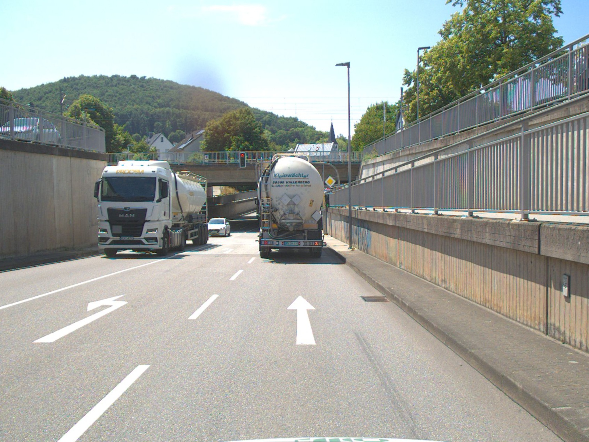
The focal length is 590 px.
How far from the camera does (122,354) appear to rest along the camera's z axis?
6690mm

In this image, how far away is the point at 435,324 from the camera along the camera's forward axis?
26.9ft

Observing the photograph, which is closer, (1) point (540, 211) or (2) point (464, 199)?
(1) point (540, 211)

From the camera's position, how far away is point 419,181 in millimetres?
14370

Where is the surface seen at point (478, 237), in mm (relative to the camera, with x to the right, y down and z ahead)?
(2897, 244, 9306)

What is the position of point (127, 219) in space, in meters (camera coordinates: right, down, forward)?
(-6.76, -0.06, 24.20)

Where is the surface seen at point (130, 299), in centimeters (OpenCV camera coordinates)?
(-313, 143, 1144)

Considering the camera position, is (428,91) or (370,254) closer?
(370,254)

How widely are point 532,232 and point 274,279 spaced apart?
878 cm

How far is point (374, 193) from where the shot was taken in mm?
22110

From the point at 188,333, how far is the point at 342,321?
2.37 metres

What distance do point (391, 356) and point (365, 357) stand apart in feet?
1.00

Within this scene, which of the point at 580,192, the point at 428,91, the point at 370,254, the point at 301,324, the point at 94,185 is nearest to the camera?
the point at 580,192

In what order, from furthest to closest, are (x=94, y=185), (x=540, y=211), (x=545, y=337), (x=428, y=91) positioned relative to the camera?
(x=428, y=91) > (x=94, y=185) > (x=540, y=211) > (x=545, y=337)

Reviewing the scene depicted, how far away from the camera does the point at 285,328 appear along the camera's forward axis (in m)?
8.36

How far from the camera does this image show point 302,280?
49.7 feet

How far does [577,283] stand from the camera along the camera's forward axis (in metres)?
6.29

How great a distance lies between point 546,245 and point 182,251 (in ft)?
74.7

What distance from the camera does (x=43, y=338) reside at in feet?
25.7

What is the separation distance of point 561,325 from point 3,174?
18.6 metres

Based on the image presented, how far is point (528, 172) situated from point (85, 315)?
6899 millimetres

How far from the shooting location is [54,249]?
2412cm
